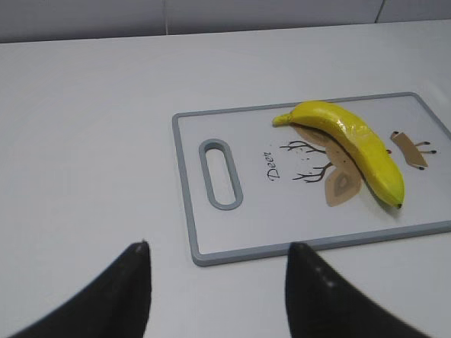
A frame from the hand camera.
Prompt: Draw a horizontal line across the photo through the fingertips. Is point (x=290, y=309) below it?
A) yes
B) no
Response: A

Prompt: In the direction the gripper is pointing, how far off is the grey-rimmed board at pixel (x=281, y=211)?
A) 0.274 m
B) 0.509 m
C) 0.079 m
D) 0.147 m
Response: A

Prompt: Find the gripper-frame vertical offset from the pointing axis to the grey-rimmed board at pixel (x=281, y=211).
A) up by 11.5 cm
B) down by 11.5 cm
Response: B

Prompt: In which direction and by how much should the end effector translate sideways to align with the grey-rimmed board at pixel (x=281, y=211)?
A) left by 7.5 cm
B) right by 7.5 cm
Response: B

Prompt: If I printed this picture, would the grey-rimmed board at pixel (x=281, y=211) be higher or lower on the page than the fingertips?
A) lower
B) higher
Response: B

